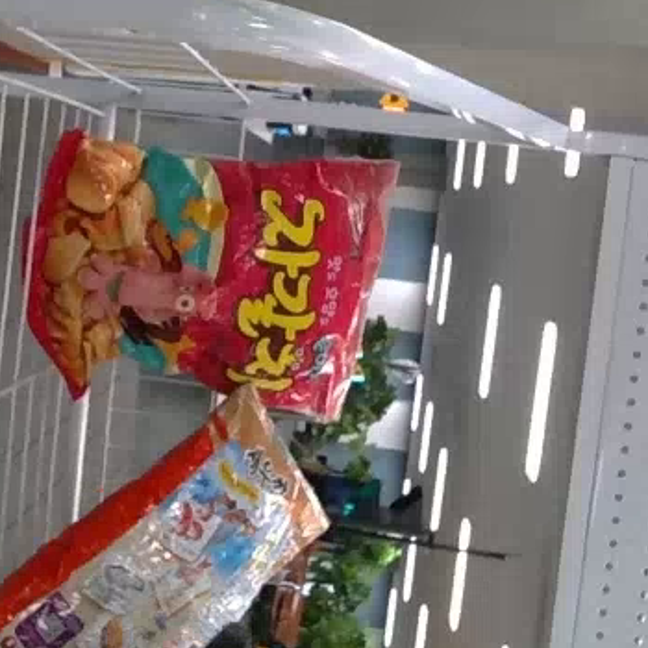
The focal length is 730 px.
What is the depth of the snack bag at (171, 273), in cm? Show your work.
Real span ≈ 20.5 cm
Edge pixels: (34, 260), (369, 293)
Span in pixels = sqrt((369 - 34)^2 + (293 - 260)^2) = 337 px
Distance = focal length * real span / span in pixels = 730 * 20.5 / 337 = 44.4 cm
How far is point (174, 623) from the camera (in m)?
0.44
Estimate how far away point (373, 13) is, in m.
1.48
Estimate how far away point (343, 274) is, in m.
0.45
